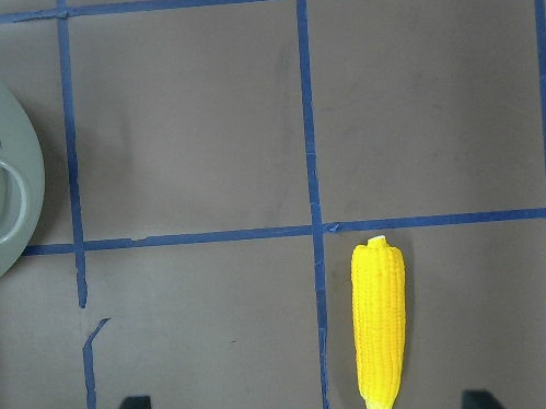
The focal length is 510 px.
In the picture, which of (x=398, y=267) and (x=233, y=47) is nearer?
(x=398, y=267)

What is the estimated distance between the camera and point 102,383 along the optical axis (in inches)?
20.29

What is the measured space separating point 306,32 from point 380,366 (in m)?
0.335

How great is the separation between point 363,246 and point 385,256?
0.023m

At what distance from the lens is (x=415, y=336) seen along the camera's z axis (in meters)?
0.513

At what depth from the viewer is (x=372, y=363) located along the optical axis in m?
0.479

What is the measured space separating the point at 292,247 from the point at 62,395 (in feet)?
0.928

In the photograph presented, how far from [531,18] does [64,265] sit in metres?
0.530

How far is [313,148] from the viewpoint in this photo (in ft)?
1.685

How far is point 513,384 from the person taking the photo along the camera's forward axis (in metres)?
0.512

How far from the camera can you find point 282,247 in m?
0.514

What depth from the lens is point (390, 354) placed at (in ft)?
1.567

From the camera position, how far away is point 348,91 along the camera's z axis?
0.513 meters

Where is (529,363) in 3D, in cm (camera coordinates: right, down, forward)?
(25.9, 16.1, 51.2)

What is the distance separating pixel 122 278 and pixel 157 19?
0.264 m

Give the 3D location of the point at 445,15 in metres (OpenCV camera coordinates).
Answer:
(0.171, -0.187, 0.512)

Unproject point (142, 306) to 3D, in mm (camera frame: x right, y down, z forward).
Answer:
(-133, 105, 515)

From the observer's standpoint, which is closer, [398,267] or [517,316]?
[398,267]

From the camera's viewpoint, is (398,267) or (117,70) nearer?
(398,267)

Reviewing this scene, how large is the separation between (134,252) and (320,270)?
0.190 metres

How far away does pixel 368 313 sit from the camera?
1.565 ft
